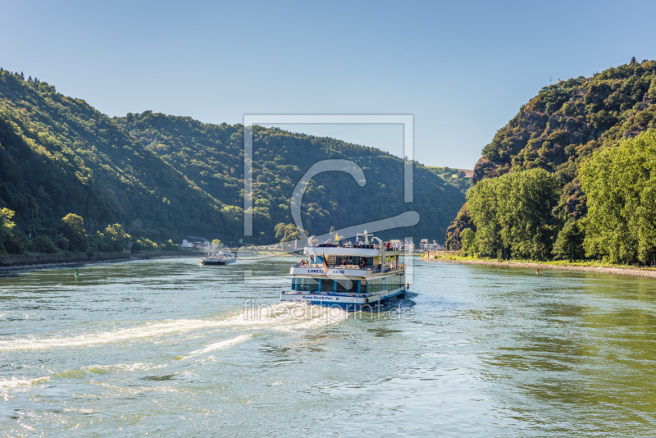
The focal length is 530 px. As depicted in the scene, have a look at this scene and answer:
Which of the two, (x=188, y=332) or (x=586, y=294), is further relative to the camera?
(x=586, y=294)

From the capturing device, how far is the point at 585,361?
31.4 m

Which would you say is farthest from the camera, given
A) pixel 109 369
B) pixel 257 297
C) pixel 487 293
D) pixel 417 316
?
pixel 487 293

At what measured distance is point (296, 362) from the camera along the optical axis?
1187 inches

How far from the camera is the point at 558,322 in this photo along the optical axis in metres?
46.3

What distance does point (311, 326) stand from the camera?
135 ft

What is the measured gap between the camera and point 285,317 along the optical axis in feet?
147

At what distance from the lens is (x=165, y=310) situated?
164 ft

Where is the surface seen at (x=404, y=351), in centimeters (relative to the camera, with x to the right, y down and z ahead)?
(491, 848, 3409)

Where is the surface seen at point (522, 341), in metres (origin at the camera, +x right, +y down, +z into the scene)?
(13.86, 8.72, 37.88)

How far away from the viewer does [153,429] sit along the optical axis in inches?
779

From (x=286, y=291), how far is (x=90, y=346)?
21.0m

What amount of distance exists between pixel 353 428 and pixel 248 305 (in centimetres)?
3338

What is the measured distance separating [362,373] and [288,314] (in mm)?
18593

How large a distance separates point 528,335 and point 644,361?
9.62 metres

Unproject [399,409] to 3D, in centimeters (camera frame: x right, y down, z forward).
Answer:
(307, 814, 2273)

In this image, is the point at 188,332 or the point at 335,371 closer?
the point at 335,371

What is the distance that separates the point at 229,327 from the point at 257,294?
25.2m

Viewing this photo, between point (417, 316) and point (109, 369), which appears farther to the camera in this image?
point (417, 316)

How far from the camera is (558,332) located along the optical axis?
41.4 meters

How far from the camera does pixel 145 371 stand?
27.2m

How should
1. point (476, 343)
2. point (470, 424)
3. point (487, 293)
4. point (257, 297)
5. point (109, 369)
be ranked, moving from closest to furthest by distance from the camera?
point (470, 424), point (109, 369), point (476, 343), point (257, 297), point (487, 293)

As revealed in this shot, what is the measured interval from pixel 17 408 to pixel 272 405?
10.3 meters
